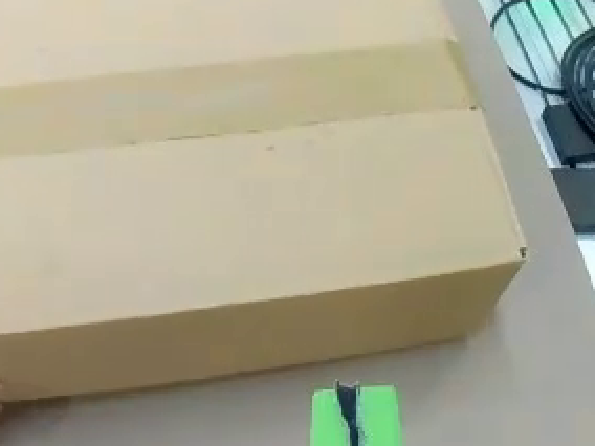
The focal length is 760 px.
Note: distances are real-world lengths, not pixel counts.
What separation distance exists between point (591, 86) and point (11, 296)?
0.587m

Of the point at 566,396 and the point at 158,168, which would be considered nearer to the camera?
the point at 158,168

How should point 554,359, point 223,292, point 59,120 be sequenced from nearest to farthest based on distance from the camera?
1. point 223,292
2. point 59,120
3. point 554,359

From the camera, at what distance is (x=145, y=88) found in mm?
401

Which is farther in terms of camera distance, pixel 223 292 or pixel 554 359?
pixel 554 359

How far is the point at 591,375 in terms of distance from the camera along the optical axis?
1.412ft

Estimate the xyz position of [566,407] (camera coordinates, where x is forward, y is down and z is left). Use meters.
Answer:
(0.421, 0.109, -0.159)

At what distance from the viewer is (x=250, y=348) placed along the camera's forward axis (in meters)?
0.395

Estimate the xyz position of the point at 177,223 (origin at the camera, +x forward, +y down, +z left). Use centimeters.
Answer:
(36.2, 0.0, 5.8)

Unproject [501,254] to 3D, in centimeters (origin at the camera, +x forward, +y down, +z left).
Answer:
(35.7, 1.5, -9.8)

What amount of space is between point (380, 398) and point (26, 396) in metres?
0.319

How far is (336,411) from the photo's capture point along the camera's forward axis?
0.459ft

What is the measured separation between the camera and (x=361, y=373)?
43.5 centimetres

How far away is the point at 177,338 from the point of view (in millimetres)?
366

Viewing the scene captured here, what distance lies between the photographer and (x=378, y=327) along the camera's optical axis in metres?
0.401

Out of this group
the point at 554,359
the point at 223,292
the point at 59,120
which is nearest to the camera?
the point at 223,292

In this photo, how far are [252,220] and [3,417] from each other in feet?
0.665

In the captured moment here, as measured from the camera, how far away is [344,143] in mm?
387

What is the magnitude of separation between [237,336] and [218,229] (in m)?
0.056

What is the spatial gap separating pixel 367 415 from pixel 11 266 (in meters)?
0.257

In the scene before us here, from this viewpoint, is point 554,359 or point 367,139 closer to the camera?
point 367,139

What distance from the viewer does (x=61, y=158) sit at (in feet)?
1.236

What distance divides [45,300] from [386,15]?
0.248 metres
